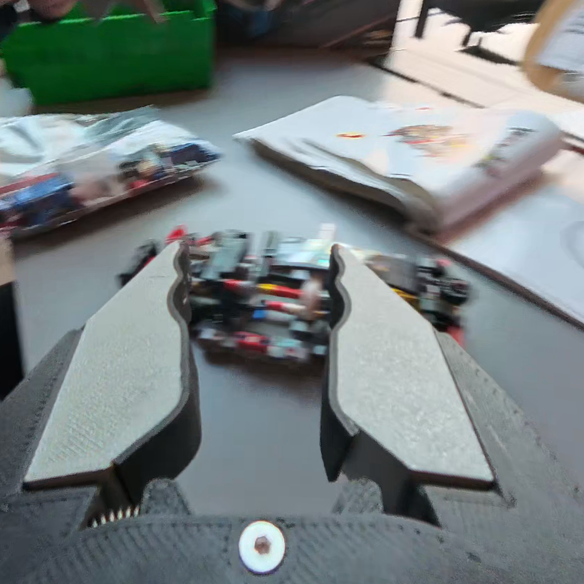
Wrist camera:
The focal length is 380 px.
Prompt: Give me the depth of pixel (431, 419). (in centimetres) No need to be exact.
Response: The distance between the lens and pixel (431, 419) is 7 centimetres.

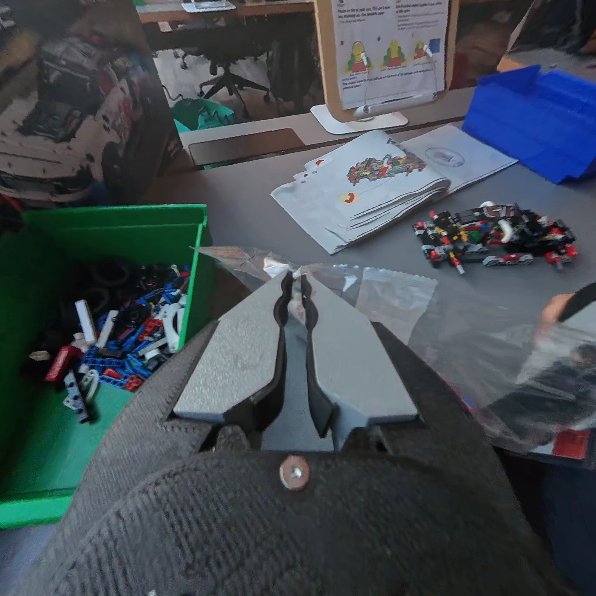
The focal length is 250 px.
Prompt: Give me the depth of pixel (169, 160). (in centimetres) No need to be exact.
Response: The distance between the lens and pixel (169, 160) is 53 centimetres.

